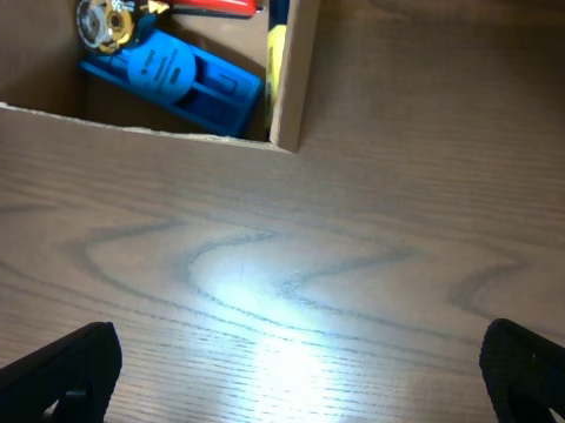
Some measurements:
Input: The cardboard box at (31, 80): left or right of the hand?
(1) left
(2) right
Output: 1
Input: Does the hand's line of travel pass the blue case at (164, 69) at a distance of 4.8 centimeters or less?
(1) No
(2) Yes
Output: 1
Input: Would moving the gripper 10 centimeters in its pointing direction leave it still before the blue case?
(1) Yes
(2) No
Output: 1
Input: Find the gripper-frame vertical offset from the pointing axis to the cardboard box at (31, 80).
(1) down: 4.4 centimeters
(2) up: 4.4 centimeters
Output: 2
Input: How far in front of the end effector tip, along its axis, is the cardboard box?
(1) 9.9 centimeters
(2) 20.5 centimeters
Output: 2
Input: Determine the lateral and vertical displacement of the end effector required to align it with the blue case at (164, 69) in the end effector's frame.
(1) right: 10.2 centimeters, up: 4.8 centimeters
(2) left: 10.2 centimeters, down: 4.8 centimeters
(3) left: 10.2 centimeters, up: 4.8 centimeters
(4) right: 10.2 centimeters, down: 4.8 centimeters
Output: 3
